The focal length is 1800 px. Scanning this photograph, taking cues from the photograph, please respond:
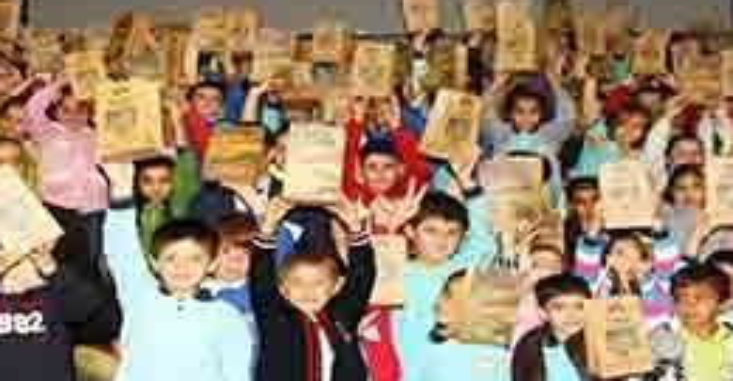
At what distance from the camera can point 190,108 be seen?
24.1 ft

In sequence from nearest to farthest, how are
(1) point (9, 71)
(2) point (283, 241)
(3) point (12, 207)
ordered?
(3) point (12, 207) → (2) point (283, 241) → (1) point (9, 71)

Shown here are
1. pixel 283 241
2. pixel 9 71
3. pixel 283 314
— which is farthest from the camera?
pixel 9 71

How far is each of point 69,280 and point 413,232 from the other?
1.14m

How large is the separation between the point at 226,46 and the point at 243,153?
107 inches

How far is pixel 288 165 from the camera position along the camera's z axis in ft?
16.2

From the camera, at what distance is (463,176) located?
20.2ft

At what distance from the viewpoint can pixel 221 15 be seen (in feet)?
27.0

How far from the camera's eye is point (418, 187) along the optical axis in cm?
616

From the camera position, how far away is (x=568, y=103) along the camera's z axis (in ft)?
26.7

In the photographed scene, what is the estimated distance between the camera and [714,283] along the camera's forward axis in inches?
205

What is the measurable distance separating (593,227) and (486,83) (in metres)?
2.43

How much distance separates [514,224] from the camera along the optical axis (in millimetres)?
5375

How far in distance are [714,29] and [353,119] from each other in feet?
13.0

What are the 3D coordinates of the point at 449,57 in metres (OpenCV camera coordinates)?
(0.36, -0.58, 7.85)

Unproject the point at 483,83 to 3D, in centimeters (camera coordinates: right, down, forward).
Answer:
(57, -52, 869)

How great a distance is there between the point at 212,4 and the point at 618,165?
22.7 ft

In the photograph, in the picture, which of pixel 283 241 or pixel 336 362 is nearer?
pixel 336 362

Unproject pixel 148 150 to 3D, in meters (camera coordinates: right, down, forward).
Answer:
(-0.62, -0.11, 5.08)

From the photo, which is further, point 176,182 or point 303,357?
point 176,182

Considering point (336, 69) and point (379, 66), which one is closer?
point (379, 66)

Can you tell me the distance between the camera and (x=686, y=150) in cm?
683

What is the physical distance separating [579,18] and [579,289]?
4.02m
